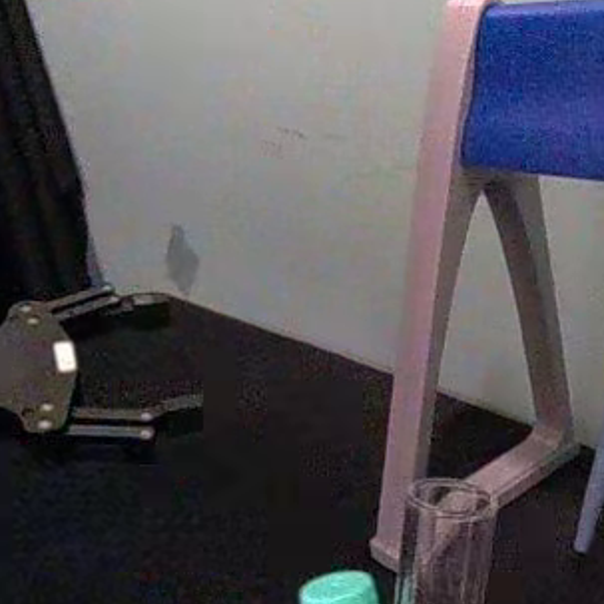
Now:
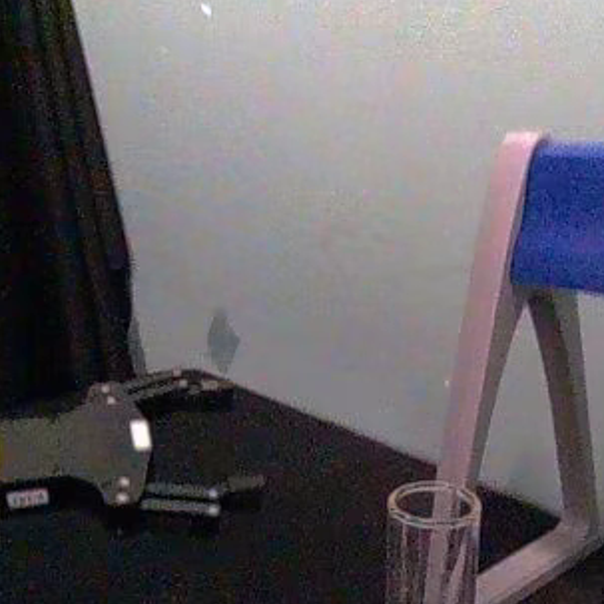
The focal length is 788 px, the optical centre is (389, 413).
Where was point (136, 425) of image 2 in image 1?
[60, 346]
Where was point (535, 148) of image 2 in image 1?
[483, 12]
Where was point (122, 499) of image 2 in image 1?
[45, 426]
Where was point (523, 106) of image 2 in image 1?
out of view
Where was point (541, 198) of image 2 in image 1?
[491, 69]
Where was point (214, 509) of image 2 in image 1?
[147, 432]
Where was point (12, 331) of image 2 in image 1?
out of view
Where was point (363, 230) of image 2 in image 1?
[314, 126]
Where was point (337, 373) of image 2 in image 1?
[298, 285]
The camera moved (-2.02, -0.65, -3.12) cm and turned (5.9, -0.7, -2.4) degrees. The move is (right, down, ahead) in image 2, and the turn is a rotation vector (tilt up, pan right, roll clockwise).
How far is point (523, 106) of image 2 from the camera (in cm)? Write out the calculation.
Same point in image 1: out of view, so can't triangulate
Depth by eye ≈ 50.7 cm
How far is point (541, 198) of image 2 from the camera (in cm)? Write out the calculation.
Same point in image 1: (491, 69)
Lens distortion: small
Corrected for the turn = (491, 69) rotated by (-5.9, 0.7, 2.4) degrees = (509, 166)
Parallax in x = 509 − 541 = -32 px
Pixels from centre = 509 − 389 = 120 px
Depth = (focal length × move right − pixels from centre × move ahead) ÷ parallax = (788 × (-2.02) − 120 × (-3.12)) ÷ (-32) = (-1591.76 − (-374.4)) ÷ (-32) = -1217.36 ÷ (-32) = 38.0 cm
